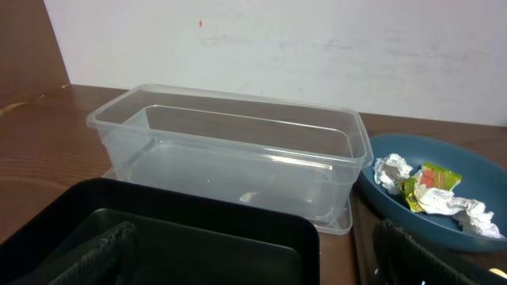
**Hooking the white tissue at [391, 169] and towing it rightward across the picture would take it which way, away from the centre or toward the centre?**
away from the centre

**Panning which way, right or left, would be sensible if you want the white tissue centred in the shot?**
right

